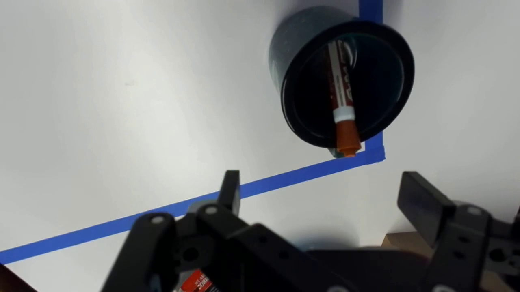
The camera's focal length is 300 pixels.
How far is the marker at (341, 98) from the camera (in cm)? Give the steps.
Physical size ≈ 1.6 cm
Endpoints: (331, 100), (351, 98)
Apparent size = √((351 - 331)² + (100 - 98)²) = 20 px
Depth = focal length · physical size / apparent size = 300 · 1.6 / 20 = 24.0 cm
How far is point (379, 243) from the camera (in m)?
0.49
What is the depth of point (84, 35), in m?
0.26
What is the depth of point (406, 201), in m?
0.15
